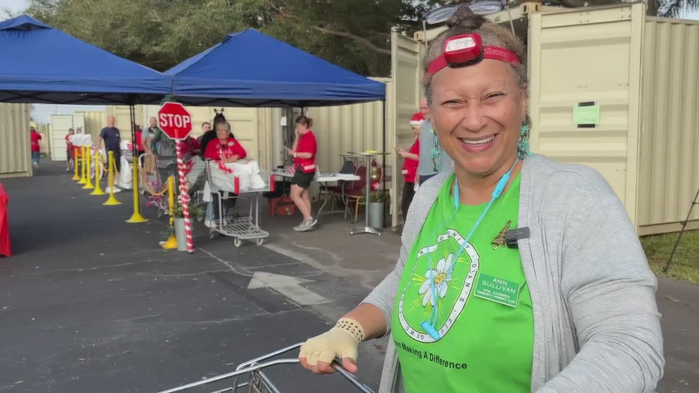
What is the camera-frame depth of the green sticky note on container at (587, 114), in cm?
701.2
